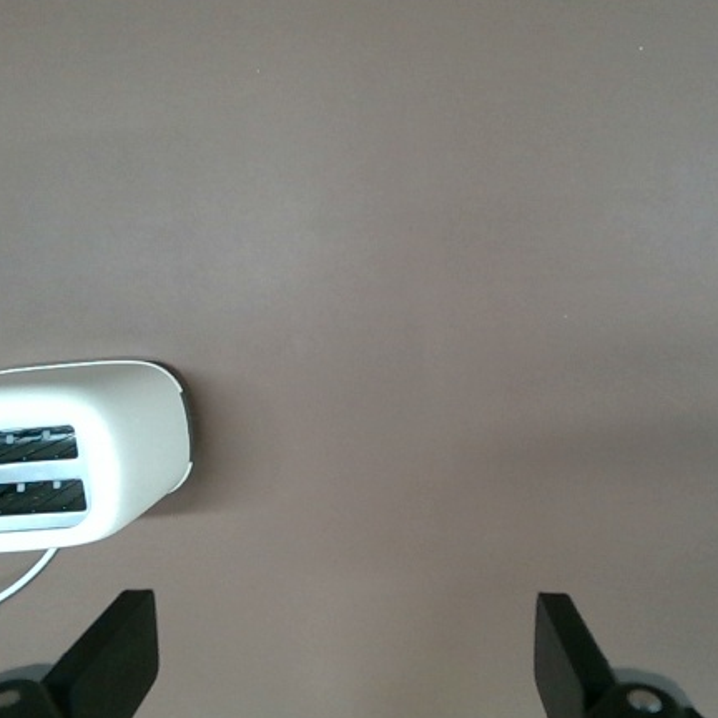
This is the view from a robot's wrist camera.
What's the horizontal offset of the cream toaster located at (24, 454) from the tool tip in this view, in m? 0.275 m left.
How deep is the cream toaster located at (24, 454) relative to the fingertips, in the gripper's pointing direction, in m? Roughly 0.339 m.
